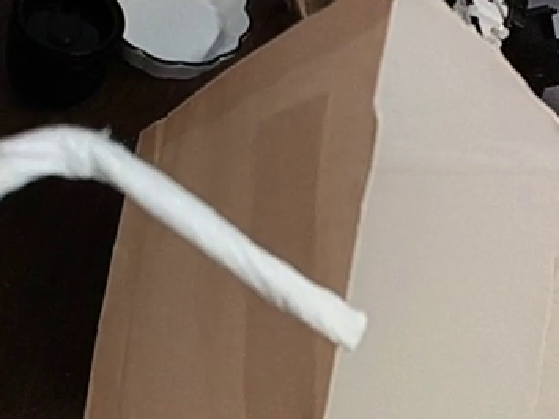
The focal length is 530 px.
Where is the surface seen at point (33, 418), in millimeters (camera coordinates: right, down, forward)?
(-178, 152, 338)

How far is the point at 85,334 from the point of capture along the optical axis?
14.65 inches

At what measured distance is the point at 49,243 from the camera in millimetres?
381

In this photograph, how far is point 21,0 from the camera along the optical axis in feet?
1.11

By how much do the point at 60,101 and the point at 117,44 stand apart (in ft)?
0.23

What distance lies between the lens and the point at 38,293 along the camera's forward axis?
367 millimetres

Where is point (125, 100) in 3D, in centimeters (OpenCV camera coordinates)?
(-13.5, -9.4, 44.2)

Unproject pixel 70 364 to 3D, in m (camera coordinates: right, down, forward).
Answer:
(-0.155, 0.115, 0.361)

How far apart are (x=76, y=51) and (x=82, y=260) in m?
0.16

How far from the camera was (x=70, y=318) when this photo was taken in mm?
371

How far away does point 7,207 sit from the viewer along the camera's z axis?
0.38 meters

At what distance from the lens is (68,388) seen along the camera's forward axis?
13.95 inches

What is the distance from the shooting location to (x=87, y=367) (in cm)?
36.5

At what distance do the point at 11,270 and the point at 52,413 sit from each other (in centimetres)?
11.0

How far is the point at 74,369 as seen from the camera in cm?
36.1

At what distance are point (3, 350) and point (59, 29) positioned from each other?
24.2 cm
